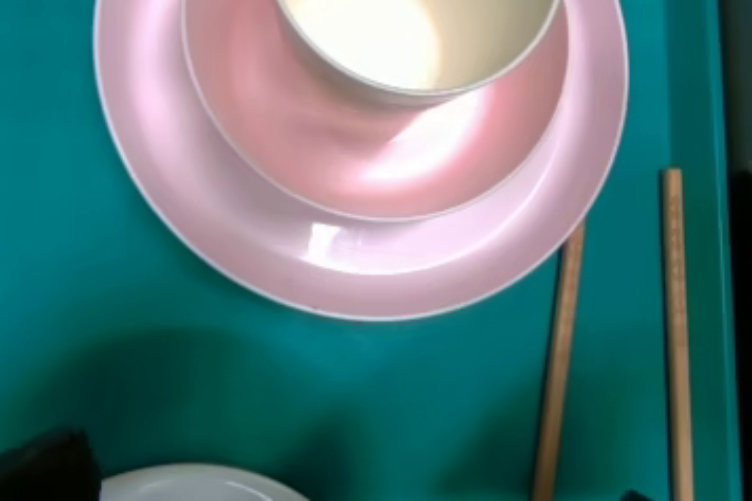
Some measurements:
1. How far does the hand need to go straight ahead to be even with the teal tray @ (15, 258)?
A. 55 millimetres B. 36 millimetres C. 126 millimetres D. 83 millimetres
C
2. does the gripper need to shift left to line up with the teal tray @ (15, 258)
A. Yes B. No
A
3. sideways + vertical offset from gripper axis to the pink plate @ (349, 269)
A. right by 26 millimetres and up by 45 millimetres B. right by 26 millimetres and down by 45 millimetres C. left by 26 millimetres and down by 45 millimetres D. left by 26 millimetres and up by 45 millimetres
C
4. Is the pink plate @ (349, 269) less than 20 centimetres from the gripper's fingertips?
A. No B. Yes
B
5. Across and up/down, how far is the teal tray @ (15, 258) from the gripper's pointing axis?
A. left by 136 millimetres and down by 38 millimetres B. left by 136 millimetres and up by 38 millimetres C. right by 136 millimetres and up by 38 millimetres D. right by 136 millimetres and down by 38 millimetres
A
